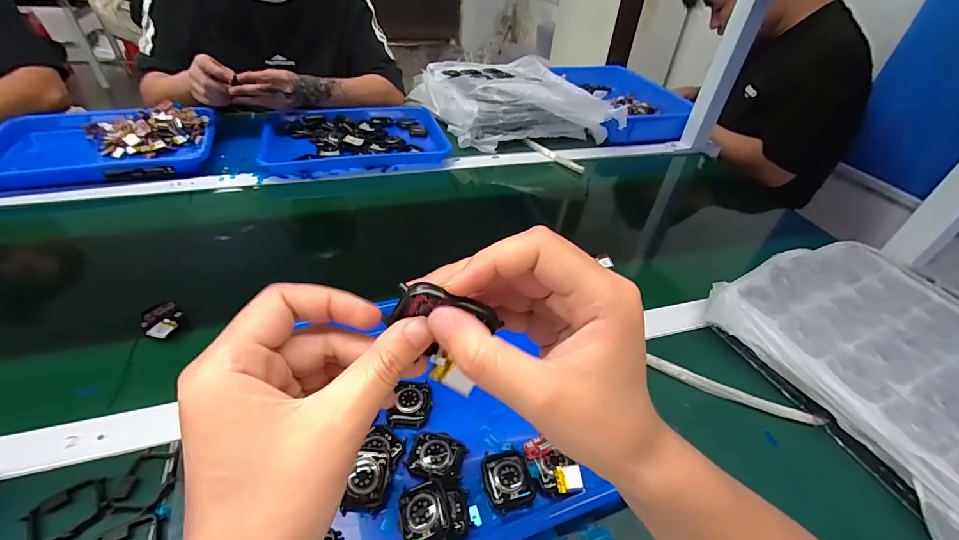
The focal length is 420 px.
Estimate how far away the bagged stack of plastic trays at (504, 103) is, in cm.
86.5
